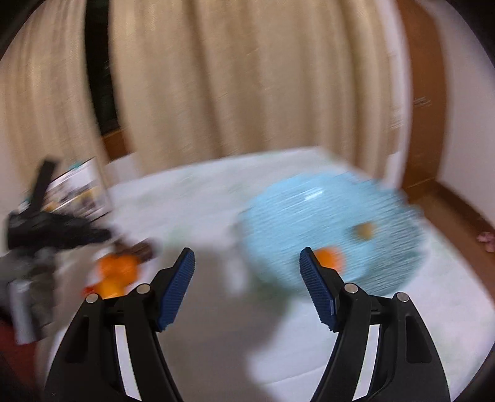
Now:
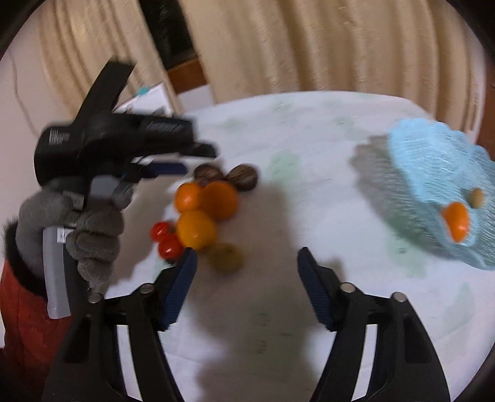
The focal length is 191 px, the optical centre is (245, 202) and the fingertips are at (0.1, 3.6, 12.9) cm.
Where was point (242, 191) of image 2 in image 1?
[144, 261]
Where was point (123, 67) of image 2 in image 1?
[51, 166]
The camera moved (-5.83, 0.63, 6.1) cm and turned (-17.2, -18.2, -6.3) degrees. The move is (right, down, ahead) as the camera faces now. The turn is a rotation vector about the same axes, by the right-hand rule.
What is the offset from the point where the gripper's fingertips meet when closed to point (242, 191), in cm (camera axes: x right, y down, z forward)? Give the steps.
Same point in image 1: (144, 261)
Lens distortion: too large to triangulate
Depth by eye ≈ 21.6 cm
Right of the camera = (x - centre x) × depth / focal length = (242 - 245) × 21.6 / 191 = -0.3 cm
Down from the camera = (y - centre y) × depth / focal length = (191 - 202) × 21.6 / 191 = -1.2 cm
Offset = (right, down, depth) - fingertips = (-0.3, -1.2, 21.6) - (0.1, 3.6, 12.9) = (-0.4, -4.8, 8.7) cm
Between the fingers? no
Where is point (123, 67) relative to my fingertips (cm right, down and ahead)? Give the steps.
Same point in image 1: (51, 166)
Lens distortion: too large to triangulate
Depth by eye ≈ 11.3 cm
Right of the camera ≈ -11.1 cm
Down from the camera ≈ -12.4 cm
Offset = (right, down, depth) - fingertips = (-11.1, -12.4, 11.3) - (0.1, 3.6, 12.9) = (-11.2, -16.0, -1.6) cm
Between the fingers? no
